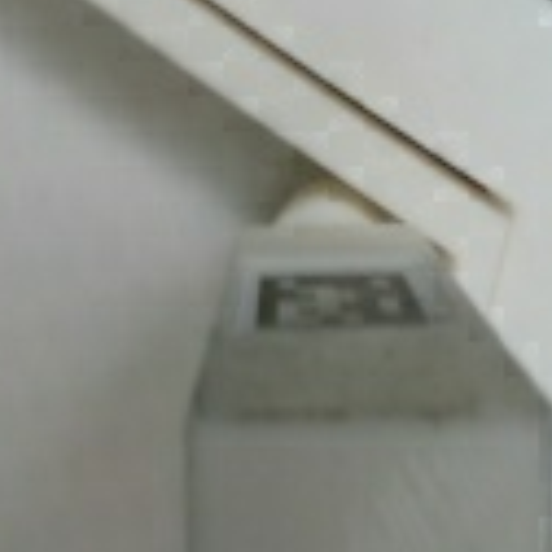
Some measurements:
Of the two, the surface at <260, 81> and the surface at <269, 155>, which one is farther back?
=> The surface at <269, 155>
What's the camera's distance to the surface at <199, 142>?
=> About 15.2 centimetres
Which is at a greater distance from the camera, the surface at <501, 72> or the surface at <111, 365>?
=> The surface at <111, 365>
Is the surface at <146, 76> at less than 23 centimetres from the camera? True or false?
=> True
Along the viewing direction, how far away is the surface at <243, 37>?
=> About 12.3 centimetres
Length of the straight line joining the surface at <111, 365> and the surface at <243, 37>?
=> About 5.9 centimetres
